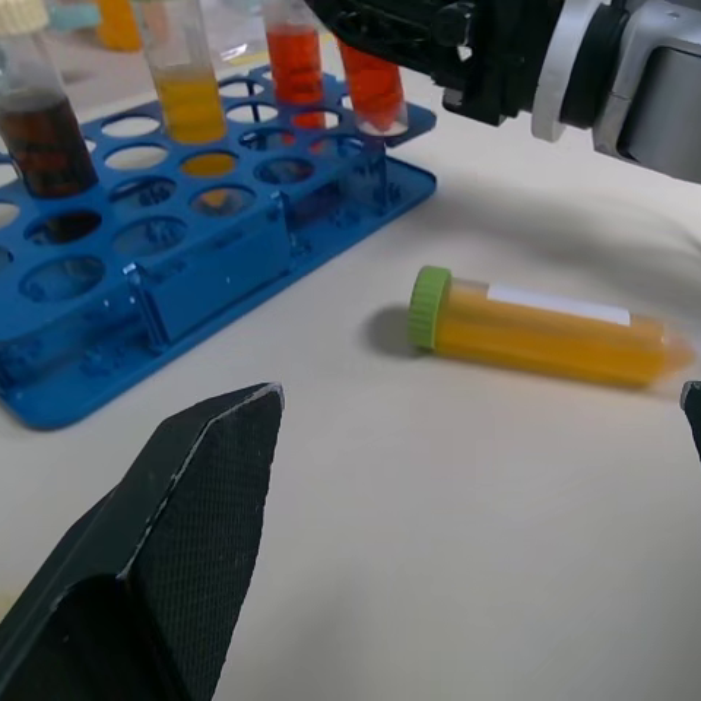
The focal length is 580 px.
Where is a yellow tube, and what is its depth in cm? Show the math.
Position in the image: (497, 324)
Edges: (411, 305), (685, 367)
Size in pixels = sqrt((685 - 411)^2 + (367 - 305)^2) = 281 px
Physical size: about 11.3 cm
Distance = focal length * physical size / size in pixels = 580 * 11.3 / 281 = 23.3 cm
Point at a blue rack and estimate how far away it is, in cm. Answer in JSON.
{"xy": [69, 322], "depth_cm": 20.6}
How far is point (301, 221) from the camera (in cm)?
29.4
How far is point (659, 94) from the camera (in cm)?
21.8
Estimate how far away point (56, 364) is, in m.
0.223
